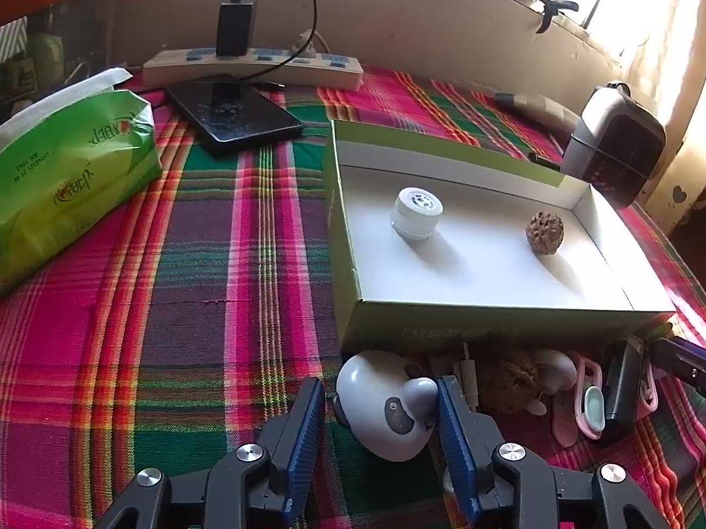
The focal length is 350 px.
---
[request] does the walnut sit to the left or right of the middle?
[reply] Right.
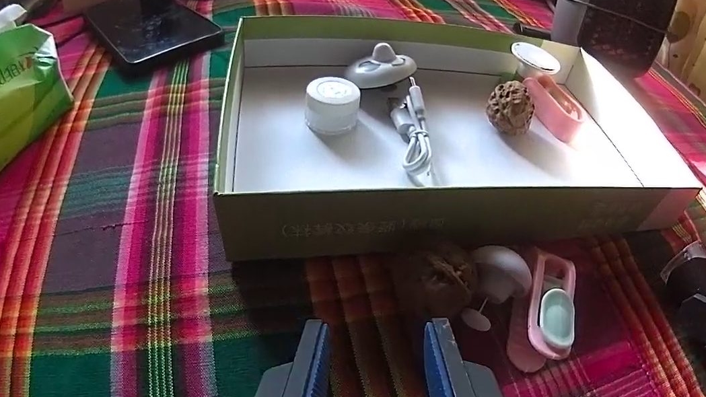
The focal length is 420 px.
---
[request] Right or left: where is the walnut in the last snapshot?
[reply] Right.
